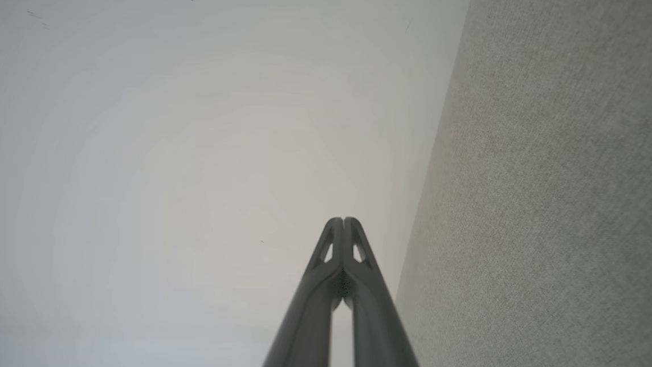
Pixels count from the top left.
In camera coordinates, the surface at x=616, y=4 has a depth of 4.3in.
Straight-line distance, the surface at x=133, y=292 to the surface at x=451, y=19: 36.2in.
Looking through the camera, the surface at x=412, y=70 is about 19.8in away.
